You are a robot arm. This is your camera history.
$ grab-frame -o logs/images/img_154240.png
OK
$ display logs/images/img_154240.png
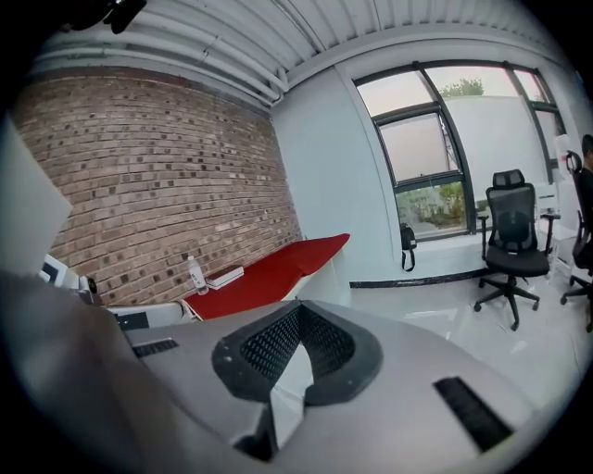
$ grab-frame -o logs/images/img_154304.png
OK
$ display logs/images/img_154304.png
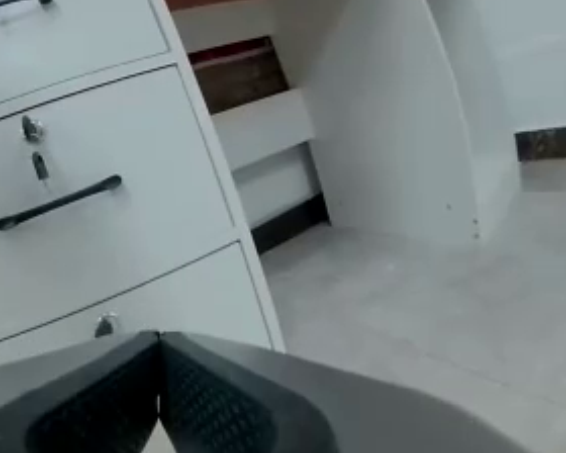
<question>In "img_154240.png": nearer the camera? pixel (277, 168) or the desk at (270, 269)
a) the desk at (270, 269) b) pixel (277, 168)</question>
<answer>a) the desk at (270, 269)</answer>
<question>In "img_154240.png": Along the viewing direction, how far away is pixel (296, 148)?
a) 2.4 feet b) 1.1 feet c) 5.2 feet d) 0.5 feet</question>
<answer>c) 5.2 feet</answer>
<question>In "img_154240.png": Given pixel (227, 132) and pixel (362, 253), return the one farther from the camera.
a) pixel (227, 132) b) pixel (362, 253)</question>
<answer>b) pixel (362, 253)</answer>
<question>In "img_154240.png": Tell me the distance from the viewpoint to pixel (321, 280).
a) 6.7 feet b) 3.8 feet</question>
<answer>b) 3.8 feet</answer>
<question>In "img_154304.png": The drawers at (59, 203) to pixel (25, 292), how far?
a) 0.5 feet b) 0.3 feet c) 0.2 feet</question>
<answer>b) 0.3 feet</answer>
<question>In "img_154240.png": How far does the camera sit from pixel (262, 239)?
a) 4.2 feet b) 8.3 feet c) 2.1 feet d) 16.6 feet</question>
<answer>a) 4.2 feet</answer>
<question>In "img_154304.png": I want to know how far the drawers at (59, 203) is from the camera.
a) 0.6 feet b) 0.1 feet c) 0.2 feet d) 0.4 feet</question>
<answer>a) 0.6 feet</answer>
